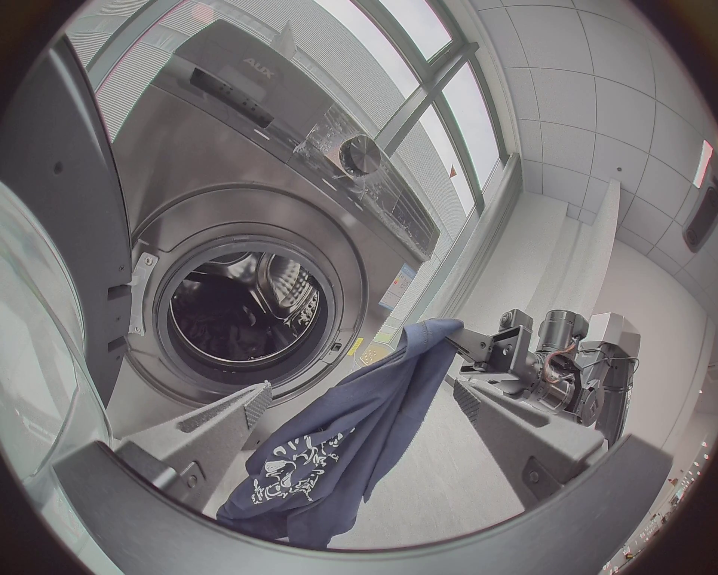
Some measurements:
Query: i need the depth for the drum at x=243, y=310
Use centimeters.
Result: Approximately 48.4 centimeters.
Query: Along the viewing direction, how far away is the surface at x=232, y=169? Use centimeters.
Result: Approximately 18.5 centimeters.
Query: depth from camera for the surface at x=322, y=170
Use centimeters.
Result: Approximately 24.0 centimeters.
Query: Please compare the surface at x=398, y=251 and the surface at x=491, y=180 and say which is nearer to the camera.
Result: The surface at x=398, y=251.
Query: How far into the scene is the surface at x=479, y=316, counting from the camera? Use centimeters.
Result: Approximately 218.8 centimeters.
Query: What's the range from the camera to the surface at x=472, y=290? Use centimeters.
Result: Approximately 229.2 centimeters.
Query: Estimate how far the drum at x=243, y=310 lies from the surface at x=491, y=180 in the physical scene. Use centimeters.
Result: Approximately 273.0 centimeters.
